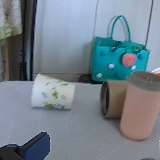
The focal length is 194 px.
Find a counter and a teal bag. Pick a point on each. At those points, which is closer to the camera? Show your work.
Counter: at (74, 137), depth ≈ 31.7 cm
Teal bag: at (118, 62), depth ≈ 97.7 cm
Compare the depths: 31.7 < 97.7
Closer to the camera: counter
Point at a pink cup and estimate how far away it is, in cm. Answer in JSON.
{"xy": [140, 108], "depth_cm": 30.3}
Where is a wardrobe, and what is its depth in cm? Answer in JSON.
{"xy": [126, 7], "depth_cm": 107.1}
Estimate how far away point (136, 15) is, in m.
1.110
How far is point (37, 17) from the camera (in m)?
0.952
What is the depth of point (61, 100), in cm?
36.8
